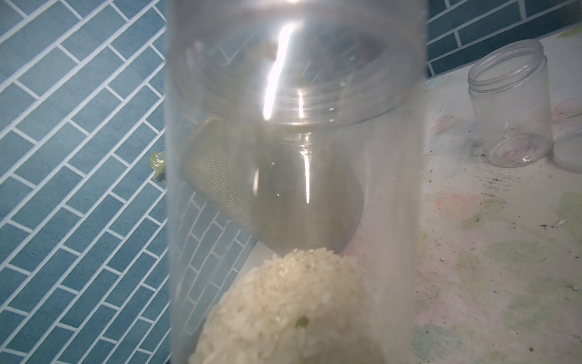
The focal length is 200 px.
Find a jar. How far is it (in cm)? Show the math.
Pixel: (508, 77)
Edge pixels: (505, 46), (515, 166)
Apparent size = sqrt((515 - 505)^2 + (166 - 46)^2) = 120 px
Physical size ≈ 12.9 cm
Distance from the camera = focal length * physical size / apparent size = 200 * 12.9 / 120 = 21.5 cm
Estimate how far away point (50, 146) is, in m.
0.375
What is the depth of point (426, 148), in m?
0.352
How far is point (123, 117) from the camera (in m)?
0.434
